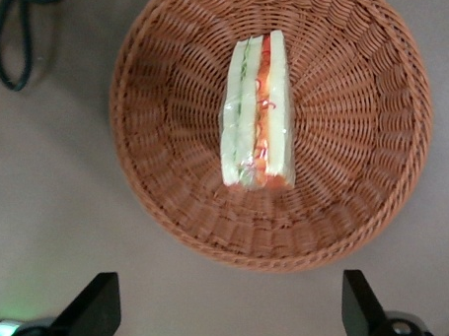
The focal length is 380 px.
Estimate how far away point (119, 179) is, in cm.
43.3
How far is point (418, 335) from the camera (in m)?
0.103
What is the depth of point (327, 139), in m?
0.380
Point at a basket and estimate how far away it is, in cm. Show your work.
Pixel: (377, 37)
Edges: (115, 145), (426, 76)
Span in pixels = √((426 - 115)² + (145 - 76)²) = 319 px
Physical span ≈ 28.9 cm
Depth = focal length × physical span / span in pixels = 380 × 28.9 / 319 = 34.4 cm
